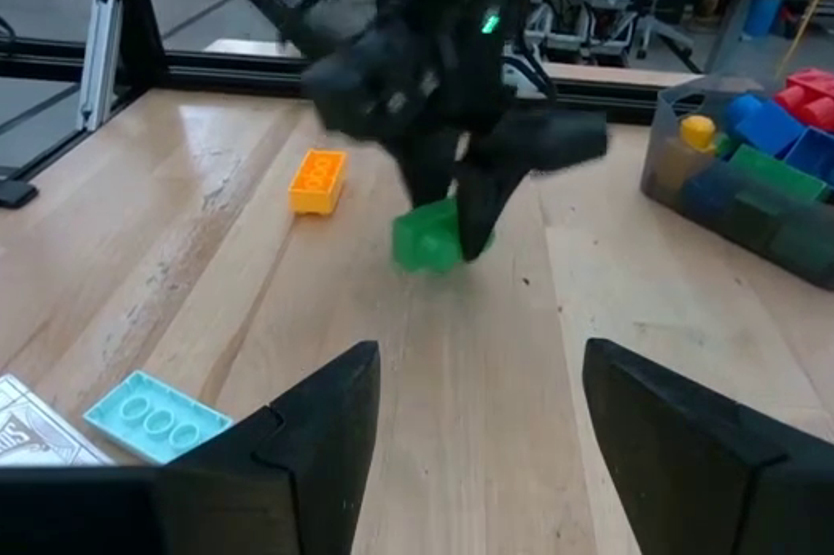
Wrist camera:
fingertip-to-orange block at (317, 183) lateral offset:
98 mm to the left
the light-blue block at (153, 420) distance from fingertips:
202 mm
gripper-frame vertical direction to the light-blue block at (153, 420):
down
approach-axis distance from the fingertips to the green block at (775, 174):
267 mm
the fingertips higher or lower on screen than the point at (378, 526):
higher
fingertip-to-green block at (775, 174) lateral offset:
233 mm to the right
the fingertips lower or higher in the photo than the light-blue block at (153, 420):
higher
